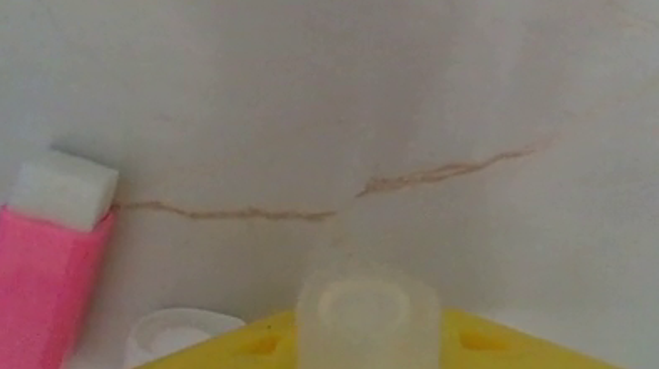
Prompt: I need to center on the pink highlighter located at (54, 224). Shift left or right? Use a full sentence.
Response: The pink highlighter located at (54, 224) lies to the gripper's left.

